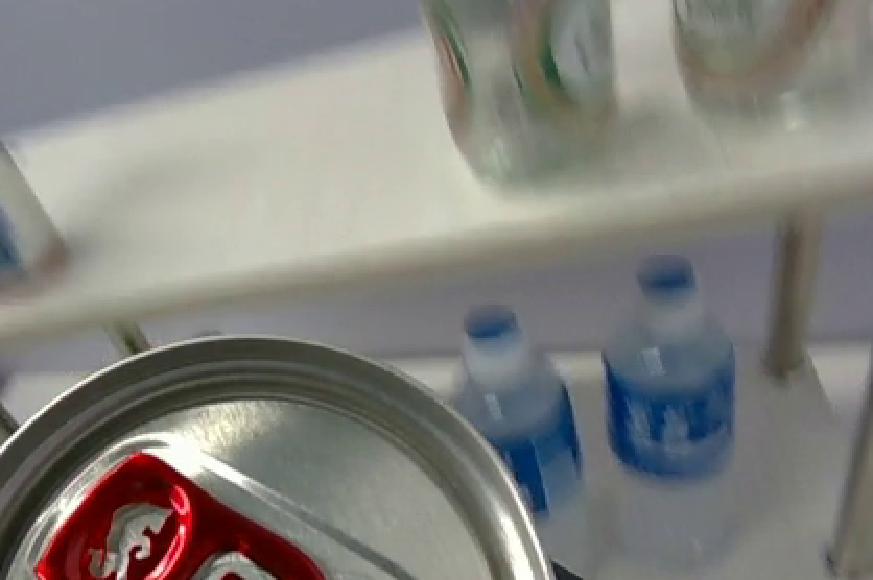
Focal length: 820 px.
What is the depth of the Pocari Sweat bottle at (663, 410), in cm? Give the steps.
True size ≈ 5.9 cm
Edges: (609, 411), (734, 410)
Size in the image = √((734 - 609)² + (411 - 410)²) = 125 px
Distance = focal length × true size / size in the image = 820 × 5.9 / 125 = 38.7 cm
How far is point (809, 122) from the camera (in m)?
0.289
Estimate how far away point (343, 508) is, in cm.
8.1
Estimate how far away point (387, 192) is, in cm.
34.4
